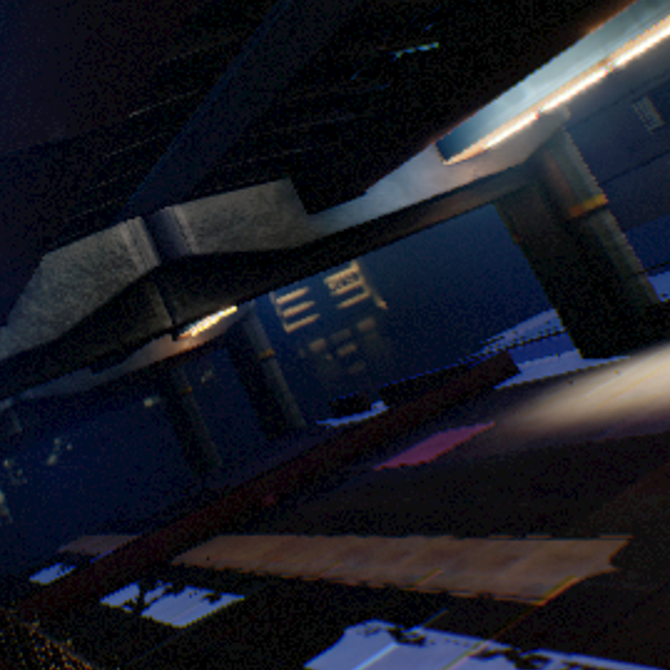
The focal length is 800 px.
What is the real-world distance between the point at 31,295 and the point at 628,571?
13.0m

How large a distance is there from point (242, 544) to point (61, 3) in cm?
1993

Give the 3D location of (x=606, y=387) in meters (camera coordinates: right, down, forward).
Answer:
(7.07, 1.13, 24.85)

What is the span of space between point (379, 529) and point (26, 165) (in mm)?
13100

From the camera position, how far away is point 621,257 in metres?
29.4

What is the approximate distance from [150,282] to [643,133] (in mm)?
26007

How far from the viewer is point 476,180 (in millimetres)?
26659

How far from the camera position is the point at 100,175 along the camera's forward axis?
16091 millimetres

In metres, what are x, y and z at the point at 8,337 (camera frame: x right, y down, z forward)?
(-7.68, 0.09, 17.83)

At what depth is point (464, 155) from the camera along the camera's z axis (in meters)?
26.3

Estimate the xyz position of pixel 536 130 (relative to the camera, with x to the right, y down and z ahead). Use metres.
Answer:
(6.46, -7.04, 28.13)

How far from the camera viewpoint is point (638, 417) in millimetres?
20202

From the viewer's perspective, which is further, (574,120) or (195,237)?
(574,120)

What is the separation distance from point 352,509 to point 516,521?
7.05 metres

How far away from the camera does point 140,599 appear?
22271mm

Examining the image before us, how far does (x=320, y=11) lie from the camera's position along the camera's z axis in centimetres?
1409

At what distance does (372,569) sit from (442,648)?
476 cm

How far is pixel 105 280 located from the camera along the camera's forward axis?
63.5ft

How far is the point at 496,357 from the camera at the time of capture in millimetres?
34871
